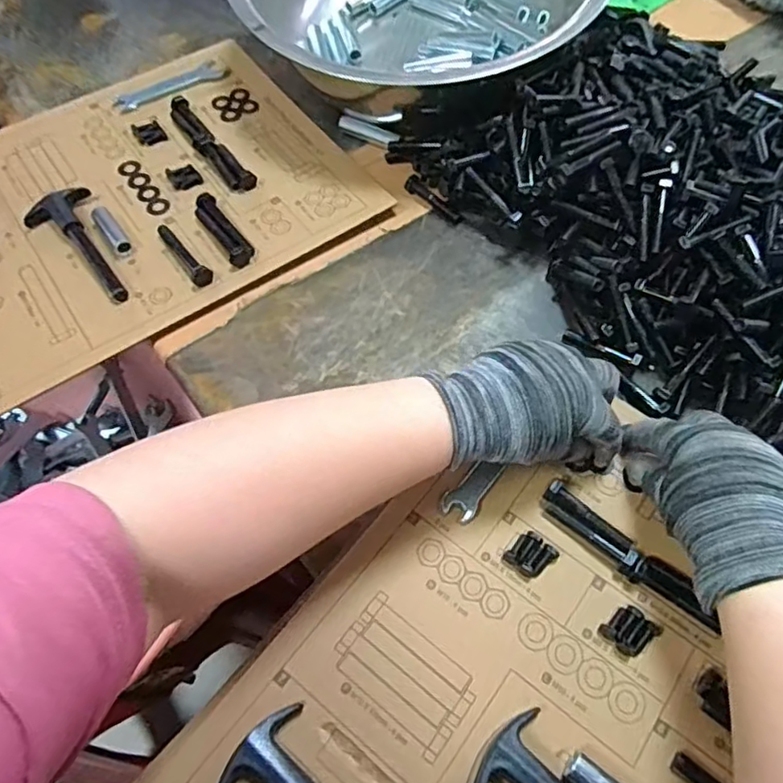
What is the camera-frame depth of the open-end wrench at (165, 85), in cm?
60.8
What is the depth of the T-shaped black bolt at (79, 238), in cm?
49.4
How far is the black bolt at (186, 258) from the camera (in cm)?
49.2
